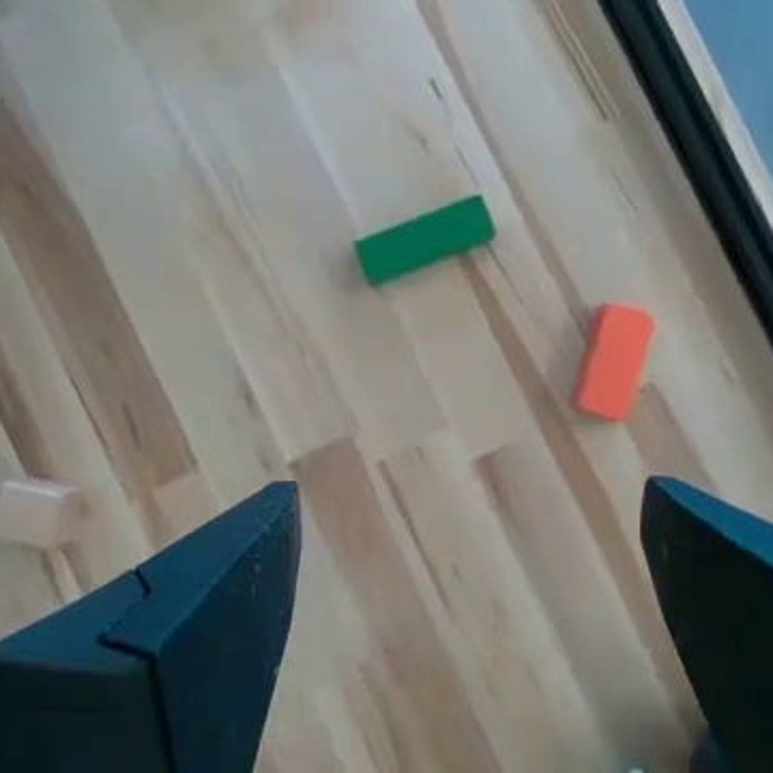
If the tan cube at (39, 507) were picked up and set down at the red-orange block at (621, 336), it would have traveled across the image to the right.
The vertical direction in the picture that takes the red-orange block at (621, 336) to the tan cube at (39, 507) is down.
